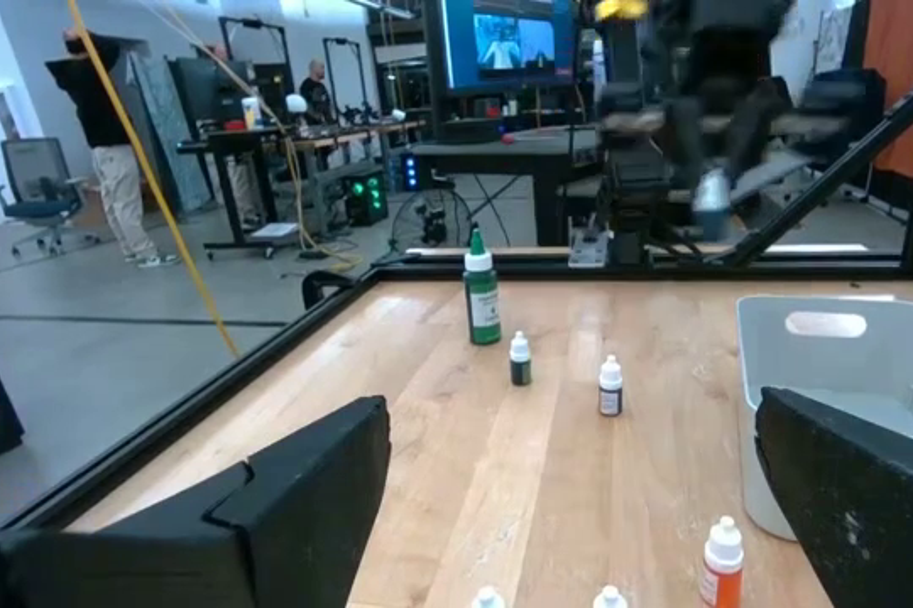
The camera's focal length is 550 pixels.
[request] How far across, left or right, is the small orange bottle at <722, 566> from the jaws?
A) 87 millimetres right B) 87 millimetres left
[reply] A) 87 millimetres right
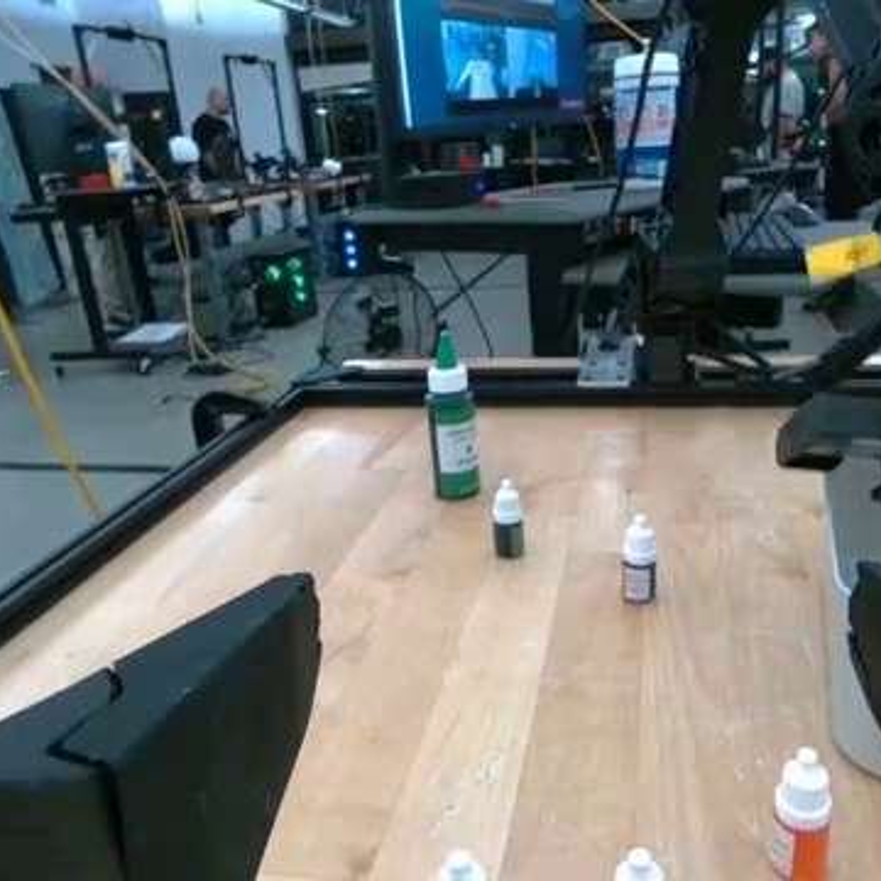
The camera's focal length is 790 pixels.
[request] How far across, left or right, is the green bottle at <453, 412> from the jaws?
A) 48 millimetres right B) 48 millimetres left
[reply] B) 48 millimetres left
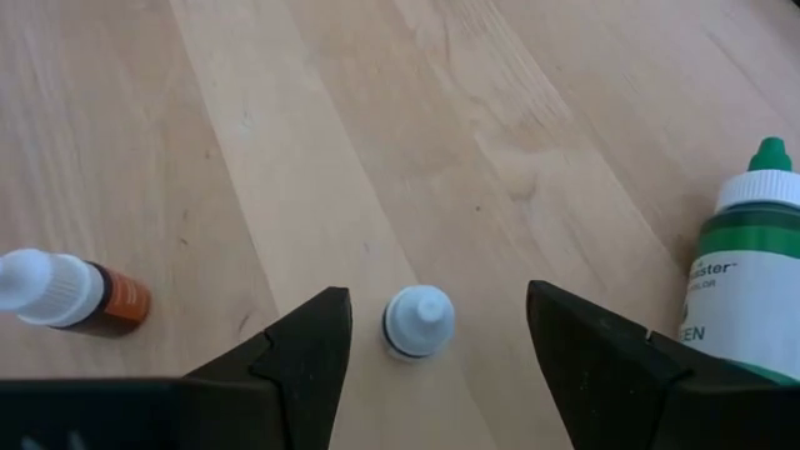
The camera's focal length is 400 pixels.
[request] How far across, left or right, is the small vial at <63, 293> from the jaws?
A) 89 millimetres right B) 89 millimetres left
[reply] B) 89 millimetres left
